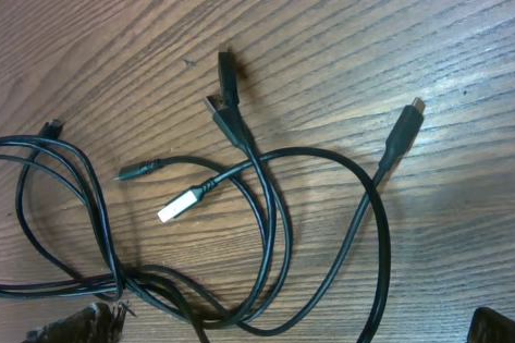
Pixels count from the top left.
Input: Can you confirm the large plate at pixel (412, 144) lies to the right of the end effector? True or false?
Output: No large plate in view
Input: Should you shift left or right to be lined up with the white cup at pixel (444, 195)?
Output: Not in this picture
